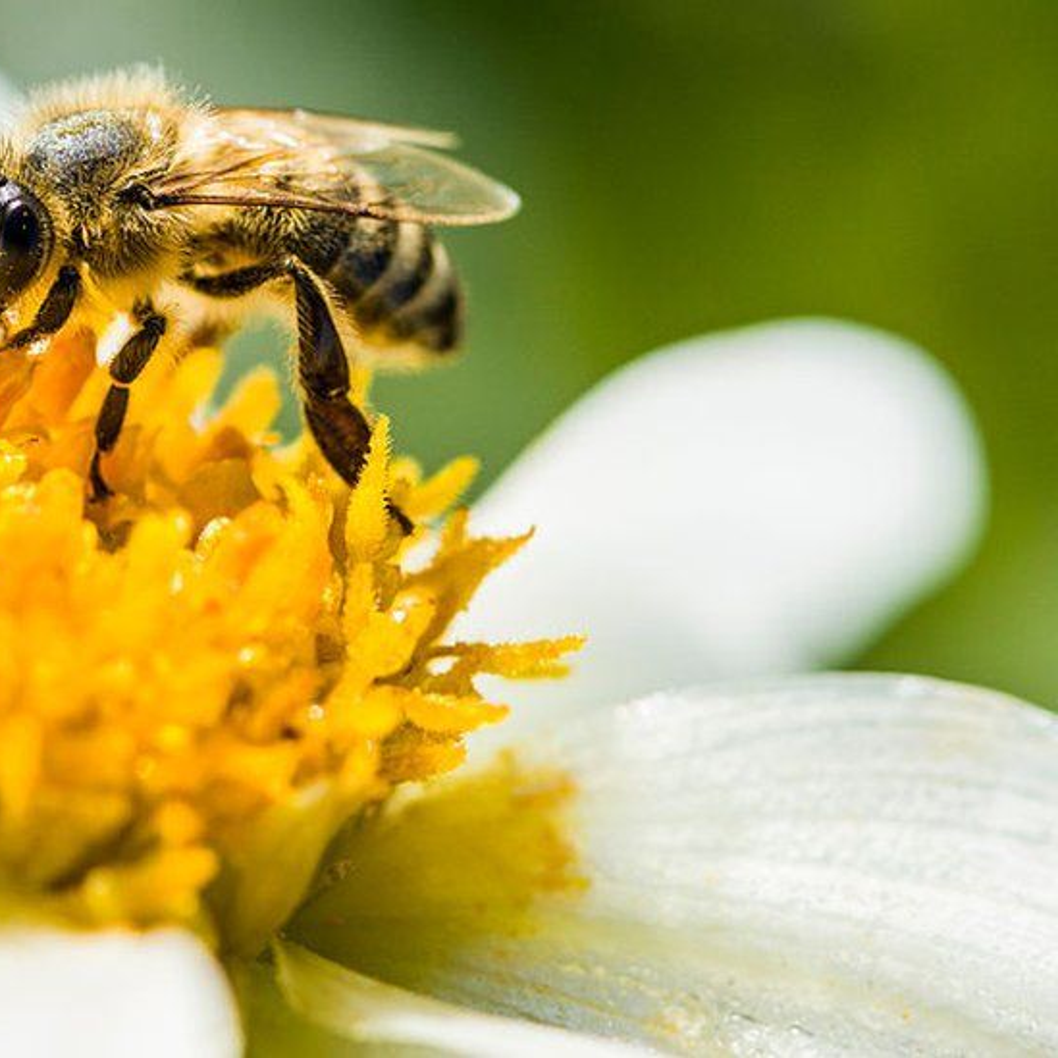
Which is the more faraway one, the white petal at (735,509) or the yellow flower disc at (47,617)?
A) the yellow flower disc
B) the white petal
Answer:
B
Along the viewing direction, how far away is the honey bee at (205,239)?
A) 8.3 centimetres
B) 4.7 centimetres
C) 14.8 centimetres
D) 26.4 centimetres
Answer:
A
